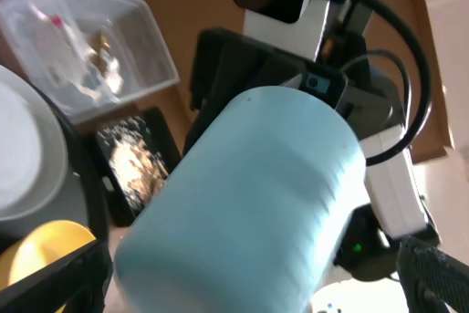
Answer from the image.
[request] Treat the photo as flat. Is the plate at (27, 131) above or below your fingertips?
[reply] Above.
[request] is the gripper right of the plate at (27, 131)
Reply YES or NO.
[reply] YES.
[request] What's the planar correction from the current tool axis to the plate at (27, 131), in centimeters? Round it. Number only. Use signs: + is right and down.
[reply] (-29, 7)
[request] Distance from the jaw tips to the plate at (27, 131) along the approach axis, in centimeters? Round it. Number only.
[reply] 28
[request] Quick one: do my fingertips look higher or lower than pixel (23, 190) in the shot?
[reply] Lower.
